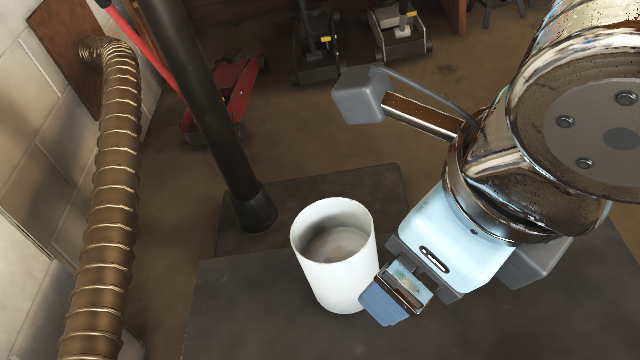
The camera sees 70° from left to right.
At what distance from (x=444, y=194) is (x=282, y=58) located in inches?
77.41

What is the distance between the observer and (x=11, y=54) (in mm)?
1227

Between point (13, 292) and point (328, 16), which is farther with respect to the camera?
point (328, 16)

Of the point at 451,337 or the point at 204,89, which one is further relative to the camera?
the point at 204,89

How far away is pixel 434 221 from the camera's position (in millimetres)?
225

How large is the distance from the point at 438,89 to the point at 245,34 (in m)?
1.110

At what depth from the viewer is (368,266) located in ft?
1.489

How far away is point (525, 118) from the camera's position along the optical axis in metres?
0.147

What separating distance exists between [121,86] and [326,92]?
84.2cm

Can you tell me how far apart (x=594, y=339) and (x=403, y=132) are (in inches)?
47.20

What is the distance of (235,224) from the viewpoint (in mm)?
1361

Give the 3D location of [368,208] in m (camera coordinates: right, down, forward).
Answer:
(0.137, 0.081, 1.302)

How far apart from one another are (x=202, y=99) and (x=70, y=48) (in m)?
0.734

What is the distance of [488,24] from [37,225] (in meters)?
1.788

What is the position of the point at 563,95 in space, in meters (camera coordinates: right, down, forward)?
(0.070, -0.024, 0.132)

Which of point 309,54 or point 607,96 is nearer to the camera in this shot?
point 607,96

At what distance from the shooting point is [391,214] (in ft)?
4.169

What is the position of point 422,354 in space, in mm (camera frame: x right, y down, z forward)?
(101, 171, 451)

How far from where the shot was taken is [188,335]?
517mm

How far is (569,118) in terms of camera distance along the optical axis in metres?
0.136

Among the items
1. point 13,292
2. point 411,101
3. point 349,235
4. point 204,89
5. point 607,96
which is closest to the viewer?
point 607,96

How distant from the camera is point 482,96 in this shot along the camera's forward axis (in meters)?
1.636

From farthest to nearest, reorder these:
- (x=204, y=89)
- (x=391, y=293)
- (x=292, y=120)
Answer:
(x=292, y=120) > (x=204, y=89) > (x=391, y=293)
